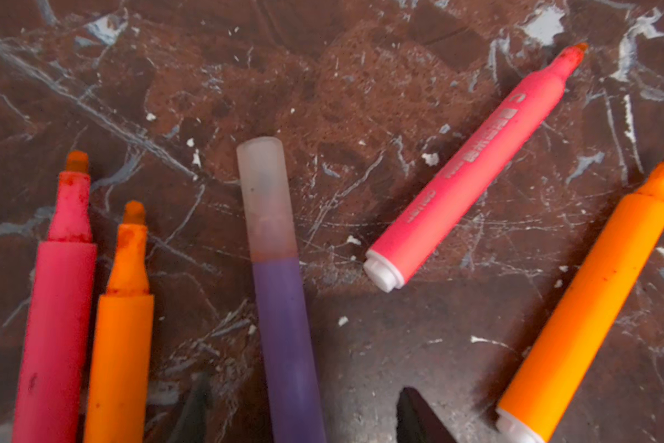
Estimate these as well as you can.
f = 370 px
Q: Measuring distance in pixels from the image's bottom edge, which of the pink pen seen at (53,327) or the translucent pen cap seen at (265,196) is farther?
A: The translucent pen cap.
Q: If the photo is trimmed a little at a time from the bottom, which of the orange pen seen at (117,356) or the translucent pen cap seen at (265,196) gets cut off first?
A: The orange pen.
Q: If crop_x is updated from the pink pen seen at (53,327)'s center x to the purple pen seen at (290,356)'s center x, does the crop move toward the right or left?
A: Right.
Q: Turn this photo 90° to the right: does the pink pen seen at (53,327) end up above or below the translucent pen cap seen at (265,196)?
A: Above.
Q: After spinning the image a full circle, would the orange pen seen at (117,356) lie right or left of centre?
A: Left.
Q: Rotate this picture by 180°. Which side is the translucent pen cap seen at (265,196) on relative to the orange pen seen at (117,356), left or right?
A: Left.
